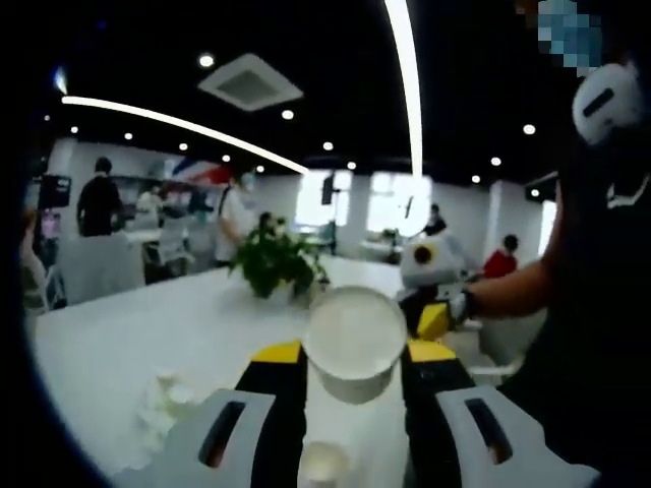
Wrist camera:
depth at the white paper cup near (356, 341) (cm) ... 10.0
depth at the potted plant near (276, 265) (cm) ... 75.3
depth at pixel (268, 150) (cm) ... 429.3
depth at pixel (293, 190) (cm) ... 596.7
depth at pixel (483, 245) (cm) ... 455.6
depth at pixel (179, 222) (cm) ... 224.8
